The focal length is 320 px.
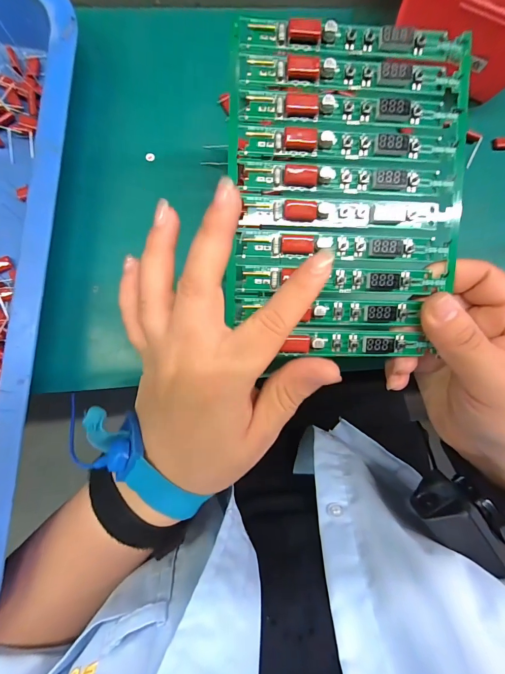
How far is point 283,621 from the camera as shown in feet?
0.54

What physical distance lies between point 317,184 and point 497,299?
0.11 metres

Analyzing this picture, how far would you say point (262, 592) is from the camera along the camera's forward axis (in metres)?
0.17

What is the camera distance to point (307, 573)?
0.628 feet

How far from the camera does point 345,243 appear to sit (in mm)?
163

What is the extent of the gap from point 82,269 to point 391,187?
0.705 ft

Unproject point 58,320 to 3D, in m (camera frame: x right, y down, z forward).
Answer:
(-0.137, -0.011, 0.228)

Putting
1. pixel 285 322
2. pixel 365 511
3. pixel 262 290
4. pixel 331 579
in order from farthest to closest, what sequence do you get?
pixel 365 511 → pixel 331 579 → pixel 262 290 → pixel 285 322

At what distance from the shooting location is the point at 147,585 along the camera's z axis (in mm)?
182

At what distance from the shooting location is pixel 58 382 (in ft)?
0.74

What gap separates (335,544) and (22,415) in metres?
0.21

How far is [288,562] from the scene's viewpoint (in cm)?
19.5

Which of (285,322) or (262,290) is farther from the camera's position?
(262,290)

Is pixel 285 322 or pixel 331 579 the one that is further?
pixel 331 579

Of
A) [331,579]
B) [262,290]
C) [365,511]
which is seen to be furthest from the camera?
[365,511]

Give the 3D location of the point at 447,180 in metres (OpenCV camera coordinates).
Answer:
(0.101, -0.081, 0.166)

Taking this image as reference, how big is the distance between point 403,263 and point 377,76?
0.303ft

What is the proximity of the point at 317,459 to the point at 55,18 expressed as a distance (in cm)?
36.8

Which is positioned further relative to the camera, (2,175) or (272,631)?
(2,175)

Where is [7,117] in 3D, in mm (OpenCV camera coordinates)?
(-177, -158, 232)

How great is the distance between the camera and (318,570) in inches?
7.62

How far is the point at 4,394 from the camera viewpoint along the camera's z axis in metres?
0.19
